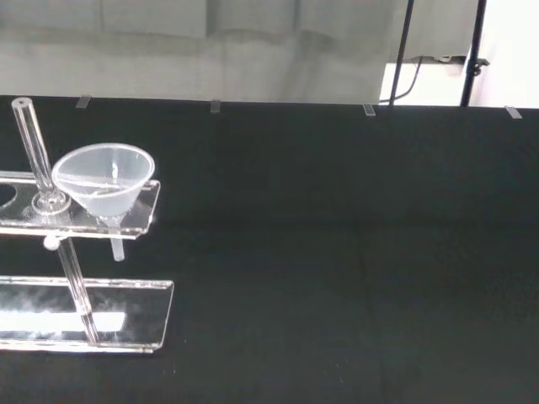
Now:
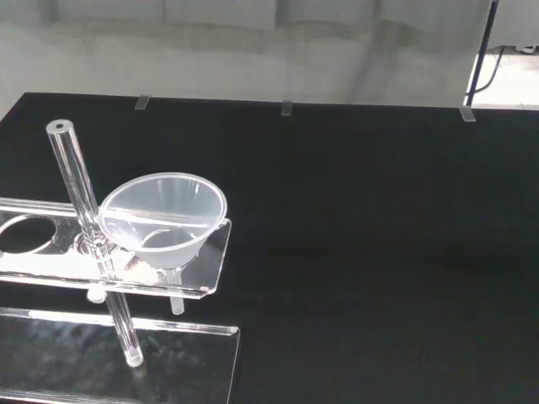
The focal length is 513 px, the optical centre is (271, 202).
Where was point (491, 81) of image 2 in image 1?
[411, 87]
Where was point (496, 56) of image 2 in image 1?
[415, 65]
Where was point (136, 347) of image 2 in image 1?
[85, 297]
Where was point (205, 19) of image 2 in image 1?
[141, 28]
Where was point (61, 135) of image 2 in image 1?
[23, 109]
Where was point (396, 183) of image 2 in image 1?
[307, 165]
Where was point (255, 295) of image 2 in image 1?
[187, 257]
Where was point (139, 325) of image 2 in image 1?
[88, 283]
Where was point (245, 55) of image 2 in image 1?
[180, 61]
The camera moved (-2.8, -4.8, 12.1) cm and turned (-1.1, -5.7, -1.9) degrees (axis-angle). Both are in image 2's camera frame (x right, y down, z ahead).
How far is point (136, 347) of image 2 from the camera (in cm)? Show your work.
In image 1: (85, 297)
Lens distortion: small
Without the rotation = (85, 297) rotated by (1.1, 5.7, 1.9) degrees = (139, 279)
Disparity in y = 279 - 347 = -68 px
Pixels from centre = 279 - 202 = 77 px
Depth = (focal length * move down - pixels from centre * move ahead) / disparity = (513 * (-4.8) - 77 * 12.1) / (-68) = (-2462.4 - 931.7) / (-68) = -3394.1 / (-68) = 49.9 cm
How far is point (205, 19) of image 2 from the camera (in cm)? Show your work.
In image 1: (141, 28)
Lens distortion: small
Without the rotation = (141, 28) rotated by (1.1, 5.7, 1.9) degrees = (199, 17)
Disparity in x = 199 - 205 = -6 px, too small to triangulate
Estimated depth: about 119.8 cm
